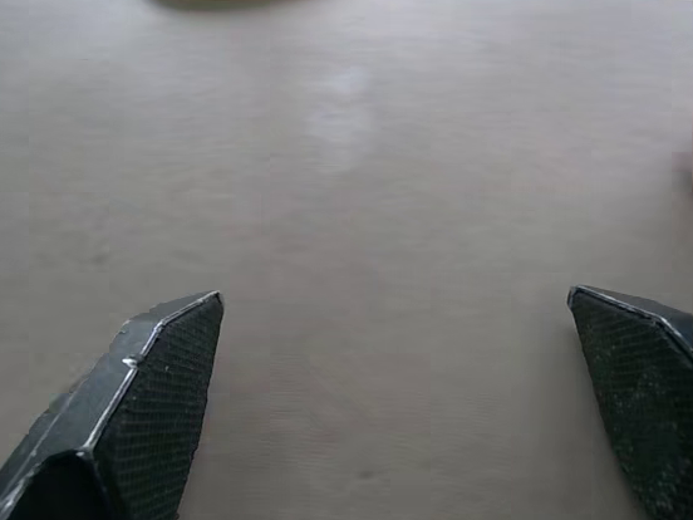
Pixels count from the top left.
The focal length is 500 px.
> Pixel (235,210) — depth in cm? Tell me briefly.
About 13.8 centimetres from the camera.
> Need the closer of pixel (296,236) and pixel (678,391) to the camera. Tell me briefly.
Pixel (678,391) is closer to the camera.
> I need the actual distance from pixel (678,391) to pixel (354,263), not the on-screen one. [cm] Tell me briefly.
Just about 7.1 centimetres.
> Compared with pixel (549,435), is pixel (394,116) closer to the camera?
no
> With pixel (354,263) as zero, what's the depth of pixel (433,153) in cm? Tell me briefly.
Around 3.0 centimetres deeper.
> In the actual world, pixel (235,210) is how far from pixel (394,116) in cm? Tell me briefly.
I get 6.4 centimetres.
